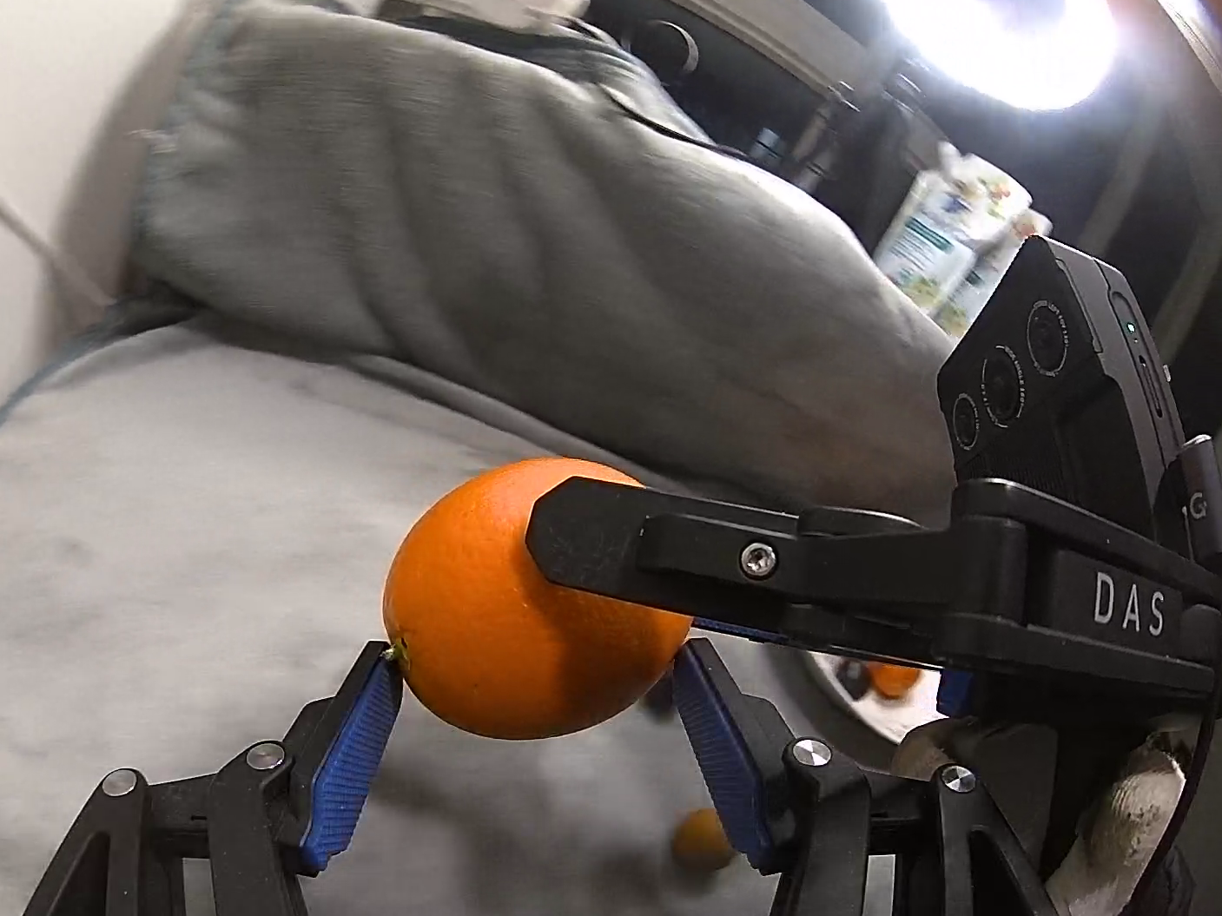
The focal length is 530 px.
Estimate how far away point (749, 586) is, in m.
0.072
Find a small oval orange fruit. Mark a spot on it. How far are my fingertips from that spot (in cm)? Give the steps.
Where the fingertips would meet: at (538, 648), depth ≈ 13.1 cm
Small oval orange fruit: at (512, 655), depth ≈ 9.9 cm
Ahead = object depth - fingertip depth = 9.9 - 13.1 = -3.2 cm
Right of the fingertips ≈ -0.5 cm
Down from the fingertips ≈ -0.7 cm
Straight-line distance = √(ahead² + right² + down²) = √((-3.2)² + (-0.5)² + (-0.7)²) = 3.3 cm
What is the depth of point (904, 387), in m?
0.281
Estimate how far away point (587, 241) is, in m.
0.236
